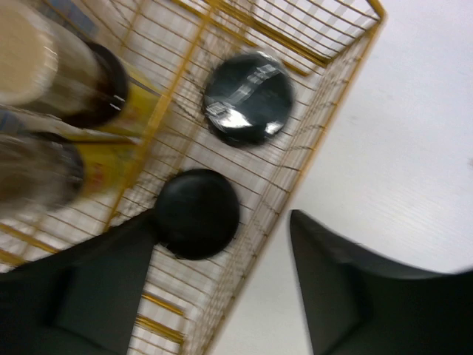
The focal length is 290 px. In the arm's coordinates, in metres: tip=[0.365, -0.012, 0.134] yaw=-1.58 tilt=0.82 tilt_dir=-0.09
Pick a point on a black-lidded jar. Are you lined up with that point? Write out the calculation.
Black-lidded jar: pixel (196, 213)
Spot straight below the gripper: (222, 215)
Error right in the image: about -0.013 m
Error up in the image: about 0.005 m
Image right, in the arm's axes = (cos(yaw), sin(yaw)) = (cos(-1.58), sin(-1.58)) = (-0.009, -1.000)
Image up, in the arm's axes = (-sin(yaw), cos(yaw)) = (1.000, -0.009)
Move = error right * image right + error up * image up = -0.013 * (-0.009, -1.000) + 0.005 * (1.000, -0.009) = (0.005, 0.013) m
Target = tip + move = (0.365, -0.012) + (0.005, 0.013) = (0.370, 0.001) m
Distance to move = sqrt(0.005^2 + 0.013^2) = 0.014 m
Lined up (within 0.02 m)? 0.014 < 0.02, so yes
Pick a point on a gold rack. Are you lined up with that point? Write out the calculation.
Gold rack: pixel (355, 44)
Spot straight below the gripper: (222, 215)
Error right in the image: about 0.086 m
Error up in the image: about 0.102 m
Image right, in the arm's axes = (cos(yaw), sin(yaw)) = (cos(-1.58), sin(-1.58)) = (-0.009, -1.000)
Image up, in the arm's axes = (-sin(yaw), cos(yaw)) = (1.000, -0.009)
Move = error right * image right + error up * image up = 0.086 * (-0.009, -1.000) + 0.102 * (1.000, -0.009) = (0.101, -0.087) m
Target = tip + move = (0.365, -0.012) + (0.101, -0.087) = (0.466, -0.099) m
Distance to move = sqrt(0.101^2 + (-0.087)^2) = 0.133 m
Lined up (within 0.02 m)? 0.133 >= 0.02, so no
